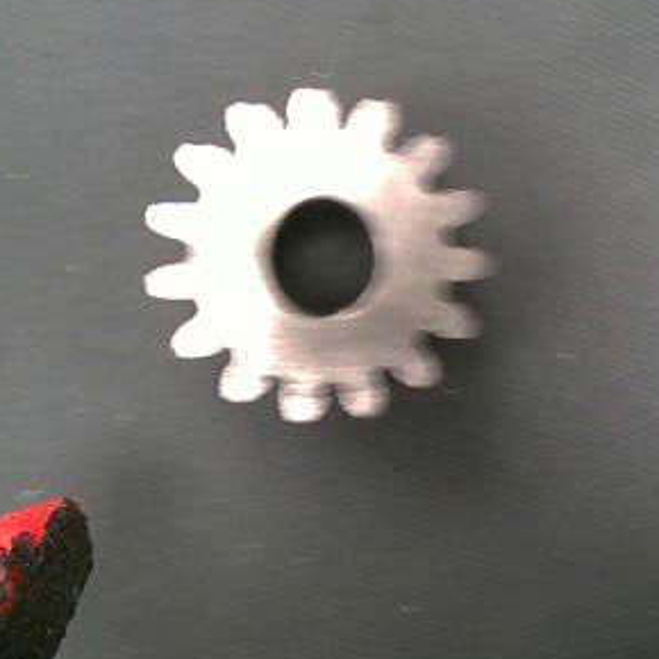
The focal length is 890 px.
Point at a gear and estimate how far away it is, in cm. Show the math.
Position in the image: (317, 157)
Edge pixels: (319, 89), (319, 416)
Span in pixels = 416 - 89 = 327 px
Real span ≈ 4.2 cm
Depth = focal length * real span / span in pixels = 890 * 4.2 / 327 = 11.4 cm
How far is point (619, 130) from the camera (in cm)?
13.9
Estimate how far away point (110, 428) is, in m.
0.131
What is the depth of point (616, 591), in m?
0.147
